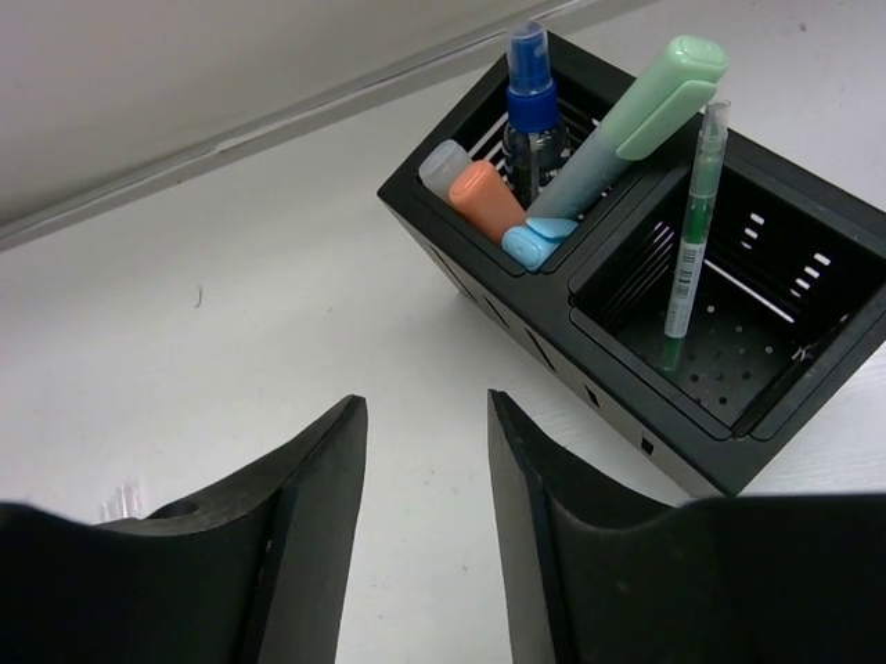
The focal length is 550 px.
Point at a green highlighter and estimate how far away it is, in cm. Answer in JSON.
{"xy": [679, 83], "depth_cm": 17.3}
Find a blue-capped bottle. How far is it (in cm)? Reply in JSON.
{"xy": [536, 134], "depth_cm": 24.4}
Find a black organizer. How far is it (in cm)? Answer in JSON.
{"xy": [789, 318], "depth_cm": 25.6}
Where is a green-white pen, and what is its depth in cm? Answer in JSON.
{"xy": [715, 127], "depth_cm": 18.7}
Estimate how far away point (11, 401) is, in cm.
47.3
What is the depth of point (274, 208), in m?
0.439
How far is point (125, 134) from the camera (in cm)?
48.7
